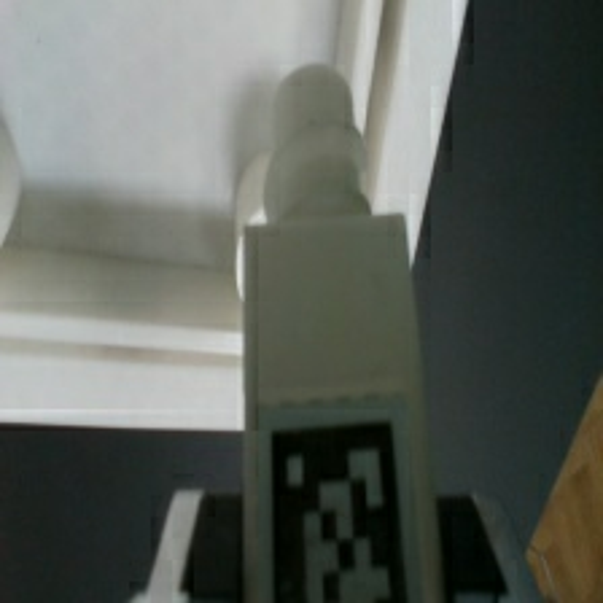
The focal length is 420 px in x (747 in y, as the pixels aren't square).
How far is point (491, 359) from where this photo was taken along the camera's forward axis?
23.3cm

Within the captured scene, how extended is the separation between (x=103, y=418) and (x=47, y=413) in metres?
0.02

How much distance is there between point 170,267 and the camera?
0.18 m

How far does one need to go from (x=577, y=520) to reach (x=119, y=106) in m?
1.76

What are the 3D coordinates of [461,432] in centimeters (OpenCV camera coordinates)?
(9.1, 4.4, 24.8)

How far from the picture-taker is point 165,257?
0.600 feet

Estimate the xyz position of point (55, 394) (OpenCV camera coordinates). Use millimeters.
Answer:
(-98, 21, 166)

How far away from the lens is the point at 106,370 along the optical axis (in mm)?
166

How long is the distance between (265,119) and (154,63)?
4.2cm

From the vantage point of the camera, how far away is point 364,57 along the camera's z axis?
0.14m

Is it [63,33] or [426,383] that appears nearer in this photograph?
[63,33]

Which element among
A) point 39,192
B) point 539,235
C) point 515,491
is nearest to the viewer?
point 39,192

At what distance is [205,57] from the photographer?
6.23 inches

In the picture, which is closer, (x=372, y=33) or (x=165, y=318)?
(x=372, y=33)

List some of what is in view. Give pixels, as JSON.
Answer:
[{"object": "leg", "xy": [324, 324]}]

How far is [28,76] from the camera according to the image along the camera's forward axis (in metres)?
0.15

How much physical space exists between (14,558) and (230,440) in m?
0.13

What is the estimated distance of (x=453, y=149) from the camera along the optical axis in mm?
188
